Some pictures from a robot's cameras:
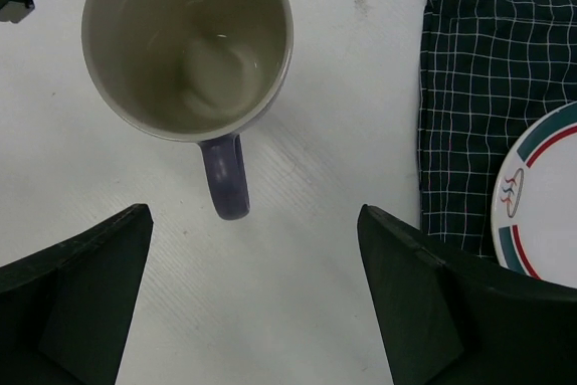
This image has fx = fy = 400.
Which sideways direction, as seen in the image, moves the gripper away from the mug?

Right

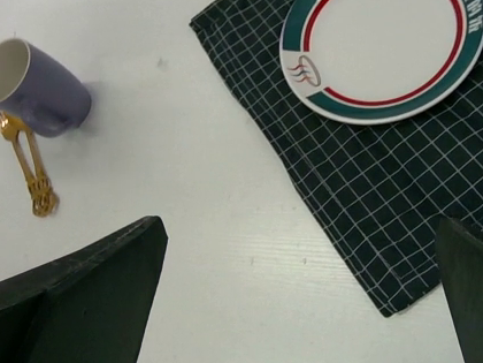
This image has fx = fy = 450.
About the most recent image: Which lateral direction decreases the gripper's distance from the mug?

Left

